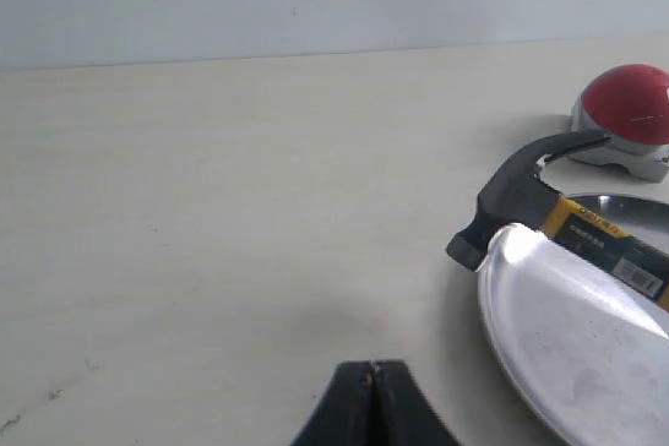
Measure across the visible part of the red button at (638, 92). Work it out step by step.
Physical span: about 6.7 cm
Opposite edges: (629, 139), (644, 65)
Span in the image = sqrt((644 - 629)^2 + (139 - 65)^2) = 76 px
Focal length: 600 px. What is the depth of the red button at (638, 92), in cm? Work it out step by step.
Depth = focal length * physical span / span in the image = 600 * 6.7 / 76 = 52.9 cm
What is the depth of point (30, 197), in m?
0.419
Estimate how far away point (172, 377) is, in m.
0.330
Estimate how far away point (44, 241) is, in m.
0.391
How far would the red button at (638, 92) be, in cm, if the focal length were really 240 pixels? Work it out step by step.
Depth = focal length * physical span / span in the image = 240 * 6.7 / 76 = 21.2 cm
